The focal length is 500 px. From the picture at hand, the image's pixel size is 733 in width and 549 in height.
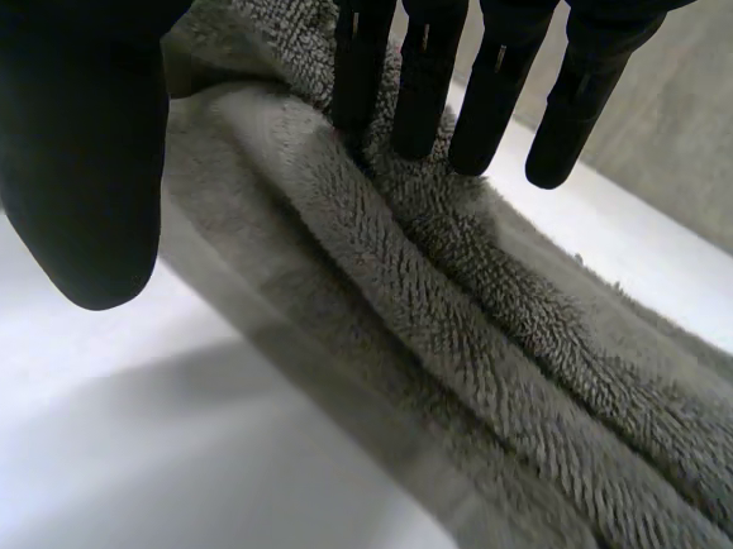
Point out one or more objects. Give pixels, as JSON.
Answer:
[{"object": "towel", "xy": [519, 390]}]

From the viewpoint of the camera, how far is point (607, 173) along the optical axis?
2.046ft

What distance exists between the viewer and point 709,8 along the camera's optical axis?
528 millimetres

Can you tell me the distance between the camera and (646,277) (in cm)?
37.6

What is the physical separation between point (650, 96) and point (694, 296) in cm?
30.1

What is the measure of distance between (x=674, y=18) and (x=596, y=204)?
0.246 m

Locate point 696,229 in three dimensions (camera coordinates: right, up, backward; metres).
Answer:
(0.374, 0.051, -0.573)

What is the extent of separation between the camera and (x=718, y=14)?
52.5 cm

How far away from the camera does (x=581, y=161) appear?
25.22 inches

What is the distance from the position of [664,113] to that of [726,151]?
76 millimetres

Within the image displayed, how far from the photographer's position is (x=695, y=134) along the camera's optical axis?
557 millimetres

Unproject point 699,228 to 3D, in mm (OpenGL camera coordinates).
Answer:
(376, 52, -572)

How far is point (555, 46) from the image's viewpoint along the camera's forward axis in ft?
2.071

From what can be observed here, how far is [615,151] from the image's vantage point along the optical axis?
24.10 inches
